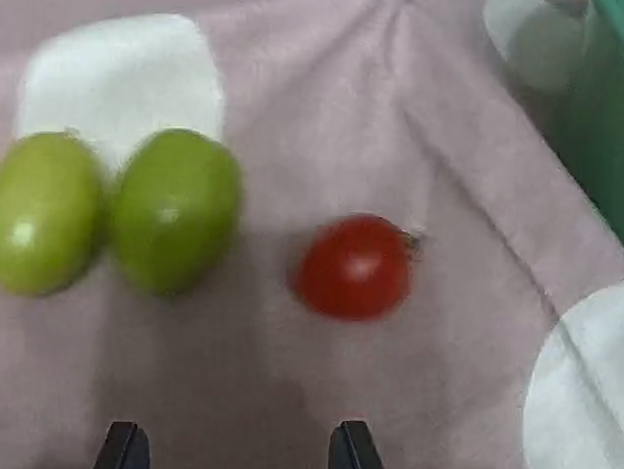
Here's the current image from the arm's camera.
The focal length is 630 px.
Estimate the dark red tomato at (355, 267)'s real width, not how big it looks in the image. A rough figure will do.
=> 1 in.
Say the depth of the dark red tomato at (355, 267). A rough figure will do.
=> 6 in.
